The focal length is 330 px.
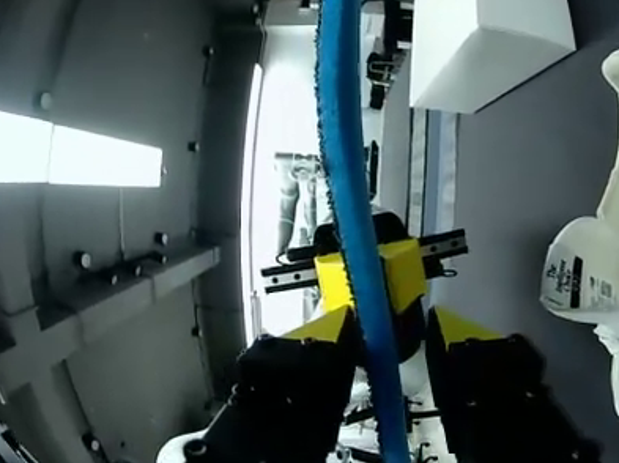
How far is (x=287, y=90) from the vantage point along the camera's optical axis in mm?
4627

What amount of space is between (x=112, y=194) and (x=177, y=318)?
2234mm

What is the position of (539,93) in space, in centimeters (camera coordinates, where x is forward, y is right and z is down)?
(35.1, 31.6, -19.1)

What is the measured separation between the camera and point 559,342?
31.1cm

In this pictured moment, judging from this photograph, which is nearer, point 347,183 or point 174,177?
point 347,183

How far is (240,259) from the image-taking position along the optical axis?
5106 mm

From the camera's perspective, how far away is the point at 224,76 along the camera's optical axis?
464.2 centimetres

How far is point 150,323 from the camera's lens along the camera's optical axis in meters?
3.874

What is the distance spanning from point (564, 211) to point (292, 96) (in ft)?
15.660

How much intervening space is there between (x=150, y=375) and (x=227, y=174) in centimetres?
312.2

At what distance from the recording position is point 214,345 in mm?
5415

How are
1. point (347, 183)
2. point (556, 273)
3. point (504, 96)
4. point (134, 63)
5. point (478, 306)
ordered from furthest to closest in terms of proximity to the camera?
point (134, 63), point (478, 306), point (504, 96), point (556, 273), point (347, 183)

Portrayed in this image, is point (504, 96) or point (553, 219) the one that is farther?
point (504, 96)

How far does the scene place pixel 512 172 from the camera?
0.451m

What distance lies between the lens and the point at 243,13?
14.456 feet

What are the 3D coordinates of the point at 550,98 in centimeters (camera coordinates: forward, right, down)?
(32.5, 31.3, -17.3)

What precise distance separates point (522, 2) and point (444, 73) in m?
0.168

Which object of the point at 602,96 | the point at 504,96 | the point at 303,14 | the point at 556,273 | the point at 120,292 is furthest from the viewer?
the point at 303,14

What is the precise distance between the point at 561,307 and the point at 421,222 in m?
1.055

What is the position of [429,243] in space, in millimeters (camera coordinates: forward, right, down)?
(205, 77, 9)

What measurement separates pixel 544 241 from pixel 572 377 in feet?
0.627

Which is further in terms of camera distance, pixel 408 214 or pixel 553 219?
pixel 408 214

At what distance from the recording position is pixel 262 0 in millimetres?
4272
